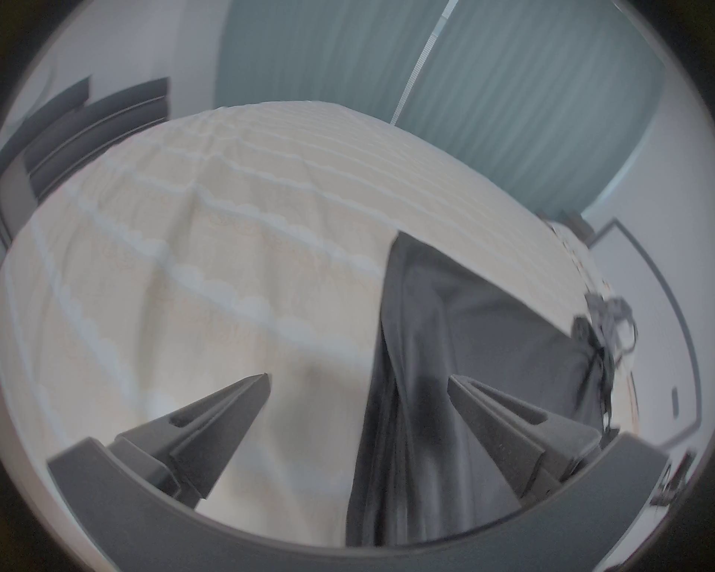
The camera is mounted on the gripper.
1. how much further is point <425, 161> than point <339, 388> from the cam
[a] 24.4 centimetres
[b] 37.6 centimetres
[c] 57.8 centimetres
b
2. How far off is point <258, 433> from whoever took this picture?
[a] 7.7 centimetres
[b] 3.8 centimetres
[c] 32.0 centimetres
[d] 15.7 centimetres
a
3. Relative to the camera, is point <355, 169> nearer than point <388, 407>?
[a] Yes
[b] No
b
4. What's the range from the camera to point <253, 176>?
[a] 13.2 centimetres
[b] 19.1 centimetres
b
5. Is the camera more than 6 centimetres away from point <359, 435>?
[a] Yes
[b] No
a
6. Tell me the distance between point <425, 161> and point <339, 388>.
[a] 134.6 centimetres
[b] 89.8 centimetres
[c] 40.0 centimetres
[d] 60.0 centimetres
d
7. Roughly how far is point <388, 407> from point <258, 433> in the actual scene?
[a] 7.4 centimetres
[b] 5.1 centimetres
a
